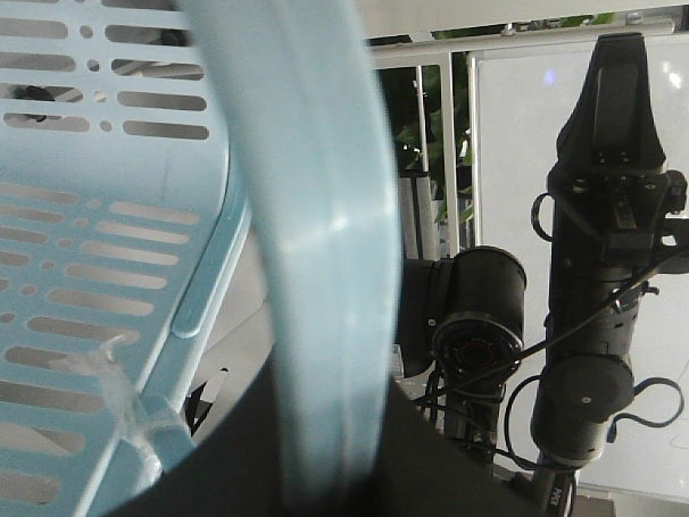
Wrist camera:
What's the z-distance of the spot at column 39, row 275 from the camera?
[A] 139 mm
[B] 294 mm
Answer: [B] 294 mm
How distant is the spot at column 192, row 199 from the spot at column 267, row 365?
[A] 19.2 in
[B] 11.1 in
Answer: [B] 11.1 in
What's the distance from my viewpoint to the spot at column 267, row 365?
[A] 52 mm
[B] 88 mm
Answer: [B] 88 mm
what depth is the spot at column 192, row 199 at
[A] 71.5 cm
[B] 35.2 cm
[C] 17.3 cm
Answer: [B] 35.2 cm
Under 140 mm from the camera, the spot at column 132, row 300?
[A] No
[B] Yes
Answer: [A] No
